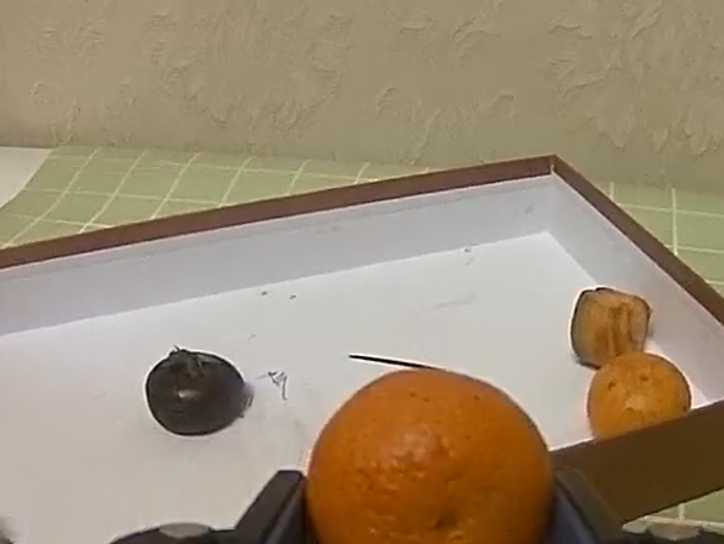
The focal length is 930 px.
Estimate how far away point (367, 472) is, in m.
0.134
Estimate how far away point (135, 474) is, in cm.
34.2
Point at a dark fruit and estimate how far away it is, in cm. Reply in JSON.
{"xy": [198, 392], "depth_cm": 35.6}
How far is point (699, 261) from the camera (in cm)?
48.2
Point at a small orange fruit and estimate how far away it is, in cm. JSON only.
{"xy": [638, 392], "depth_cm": 33.6}
